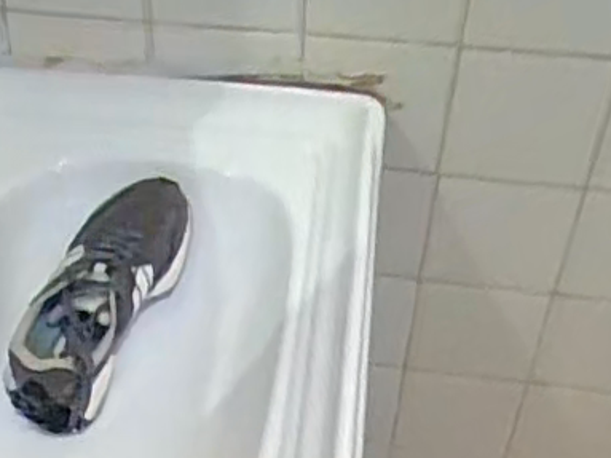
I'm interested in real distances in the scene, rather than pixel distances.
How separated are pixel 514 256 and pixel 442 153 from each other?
0.16m

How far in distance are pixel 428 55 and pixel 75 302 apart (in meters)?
0.42

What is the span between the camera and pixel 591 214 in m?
1.03

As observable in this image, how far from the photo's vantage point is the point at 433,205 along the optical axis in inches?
41.60

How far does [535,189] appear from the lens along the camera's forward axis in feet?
3.39

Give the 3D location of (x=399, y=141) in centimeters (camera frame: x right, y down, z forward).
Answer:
(9.9, -9.3, 99.8)

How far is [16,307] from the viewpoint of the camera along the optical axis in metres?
1.06

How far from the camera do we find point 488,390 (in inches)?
49.26

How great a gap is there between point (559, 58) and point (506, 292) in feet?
0.96

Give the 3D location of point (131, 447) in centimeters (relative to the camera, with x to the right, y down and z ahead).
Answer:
(-15.1, 19.0, 79.6)

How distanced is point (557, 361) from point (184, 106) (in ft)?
1.91

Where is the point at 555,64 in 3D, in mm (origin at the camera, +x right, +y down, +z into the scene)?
(254, -168, 973)

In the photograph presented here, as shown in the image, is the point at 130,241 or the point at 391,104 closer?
the point at 130,241

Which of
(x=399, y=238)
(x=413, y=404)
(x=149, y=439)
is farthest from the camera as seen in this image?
(x=413, y=404)

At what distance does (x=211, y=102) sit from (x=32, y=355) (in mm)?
355

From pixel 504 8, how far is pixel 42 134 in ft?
1.71

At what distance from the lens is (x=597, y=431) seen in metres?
1.30

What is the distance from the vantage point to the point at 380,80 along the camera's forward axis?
37.20 inches

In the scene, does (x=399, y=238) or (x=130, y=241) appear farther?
(x=399, y=238)

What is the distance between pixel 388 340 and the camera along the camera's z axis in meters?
1.18

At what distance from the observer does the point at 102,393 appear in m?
0.85

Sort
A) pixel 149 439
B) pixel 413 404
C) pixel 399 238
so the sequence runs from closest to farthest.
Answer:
pixel 149 439 → pixel 399 238 → pixel 413 404

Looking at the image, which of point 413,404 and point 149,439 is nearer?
point 149,439
